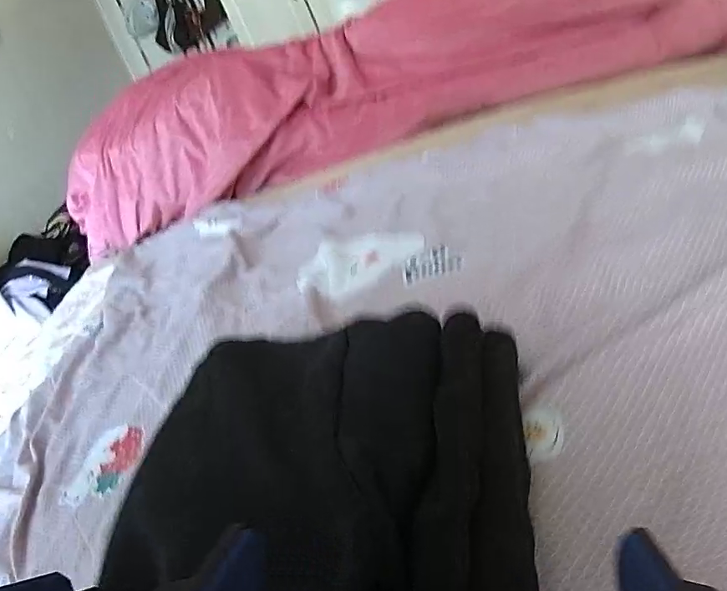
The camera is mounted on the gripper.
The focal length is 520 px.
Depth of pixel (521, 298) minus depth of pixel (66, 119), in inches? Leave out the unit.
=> -84.7
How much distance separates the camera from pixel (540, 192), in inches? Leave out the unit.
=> 17.4
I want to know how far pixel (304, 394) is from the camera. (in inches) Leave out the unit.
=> 9.8
